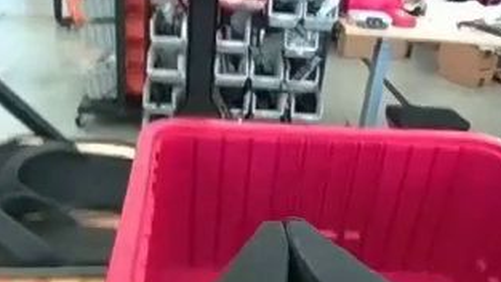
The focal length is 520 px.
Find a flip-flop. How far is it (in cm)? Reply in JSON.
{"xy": [24, 237], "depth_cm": 62.6}
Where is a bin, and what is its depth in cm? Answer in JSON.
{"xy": [432, 201], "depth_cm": 63.4}
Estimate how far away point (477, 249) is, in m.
0.631
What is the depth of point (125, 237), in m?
0.402
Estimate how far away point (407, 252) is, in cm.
66.7
